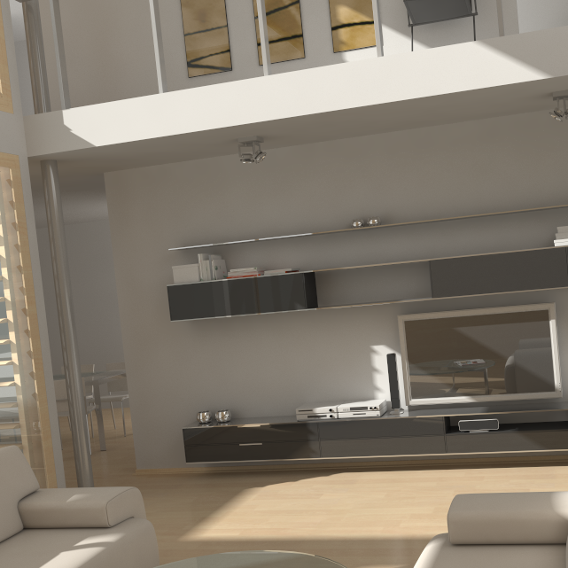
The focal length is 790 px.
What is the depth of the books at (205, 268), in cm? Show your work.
Edges: (204, 253), (207, 280)
True size ≈ 23.1 cm
Size in pixels = √((207 − 204)² + (280 − 253)²) = 27 px
Depth = focal length × true size / size in pixels = 790 × 23.1 / 27 = 675.9 cm
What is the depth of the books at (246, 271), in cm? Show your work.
Edges: (228, 271), (264, 270)
True size ≈ 29.1 cm
Size in pixels = √((264 − 228)² + (271 − 270)²) = 36 px
Depth = focal length × true size / size in pixels = 790 × 29.1 / 36 = 638.6 cm
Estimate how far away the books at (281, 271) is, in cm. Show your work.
Edges: (263, 273), (298, 269)
True size ≈ 28.5 cm
Size in pixels = √((298 − 263)² + (273 − 269)²) = 35 px
Depth = focal length × true size / size in pixels = 790 × 28.5 / 35 = 643.3 cm
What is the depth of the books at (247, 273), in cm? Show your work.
Edges: (227, 273), (263, 272)
True size ≈ 29.1 cm
Size in pixels = √((263 − 227)² + (273 − 272)²) = 36 px
Depth = focal length × true size / size in pixels = 790 × 29.1 / 36 = 638.6 cm
